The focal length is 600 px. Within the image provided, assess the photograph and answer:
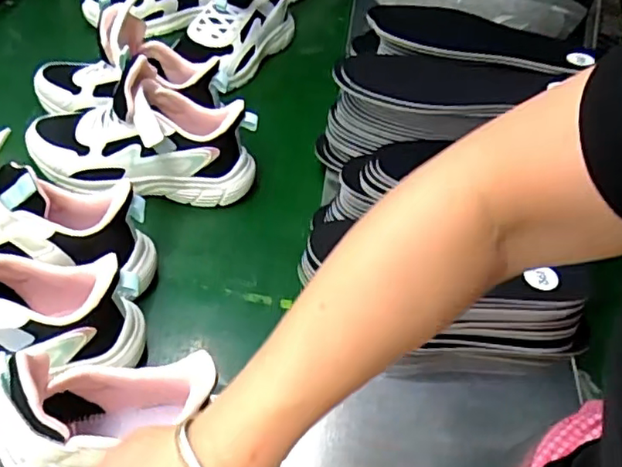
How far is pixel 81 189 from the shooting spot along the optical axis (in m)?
0.64

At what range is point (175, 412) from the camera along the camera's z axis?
47.2 cm

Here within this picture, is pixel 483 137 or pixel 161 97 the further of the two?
pixel 161 97

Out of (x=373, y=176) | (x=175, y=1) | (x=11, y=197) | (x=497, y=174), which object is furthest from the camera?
(x=175, y=1)

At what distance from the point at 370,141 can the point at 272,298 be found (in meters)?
0.20

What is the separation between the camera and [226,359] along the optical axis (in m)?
0.53

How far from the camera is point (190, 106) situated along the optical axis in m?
0.65

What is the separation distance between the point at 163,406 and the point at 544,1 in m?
0.82

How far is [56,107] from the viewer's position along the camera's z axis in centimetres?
73.2

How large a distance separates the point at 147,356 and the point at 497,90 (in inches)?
17.58

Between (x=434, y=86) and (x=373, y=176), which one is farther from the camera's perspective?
(x=434, y=86)

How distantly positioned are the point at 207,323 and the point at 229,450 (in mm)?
273

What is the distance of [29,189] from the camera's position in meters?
0.48

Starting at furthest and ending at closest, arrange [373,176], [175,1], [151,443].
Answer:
[175,1], [373,176], [151,443]

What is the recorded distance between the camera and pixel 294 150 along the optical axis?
0.74 meters

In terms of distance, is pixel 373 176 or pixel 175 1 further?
pixel 175 1

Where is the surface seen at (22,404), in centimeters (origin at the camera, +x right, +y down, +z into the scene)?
(-17.0, 10.1, 34.0)

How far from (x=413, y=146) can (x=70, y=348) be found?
14.51 inches

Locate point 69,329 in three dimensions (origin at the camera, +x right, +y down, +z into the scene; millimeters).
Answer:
(-184, 74, 444)

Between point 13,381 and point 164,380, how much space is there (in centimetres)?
10.5

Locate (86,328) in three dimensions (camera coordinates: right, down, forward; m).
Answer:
(-0.172, 0.073, 0.446)

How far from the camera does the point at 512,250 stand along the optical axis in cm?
29.0

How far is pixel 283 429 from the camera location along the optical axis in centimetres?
28.9
